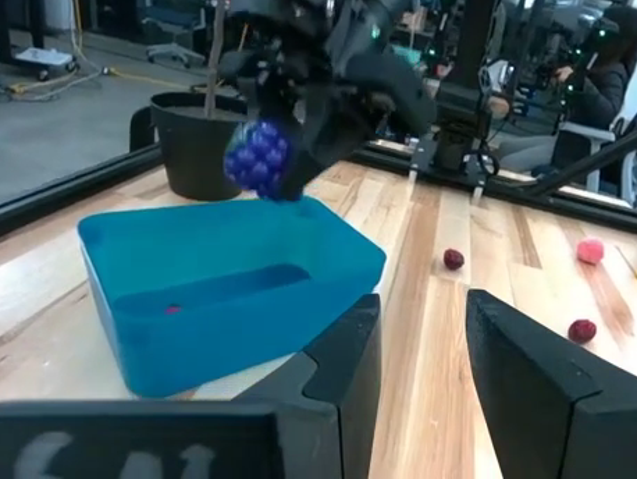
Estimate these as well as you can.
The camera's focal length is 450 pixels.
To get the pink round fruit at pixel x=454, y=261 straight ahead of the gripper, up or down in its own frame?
Go down.
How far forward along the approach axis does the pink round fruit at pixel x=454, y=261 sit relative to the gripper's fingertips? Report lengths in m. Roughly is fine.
About 0.35 m along the axis.
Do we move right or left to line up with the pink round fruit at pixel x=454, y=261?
Confirmed: right.
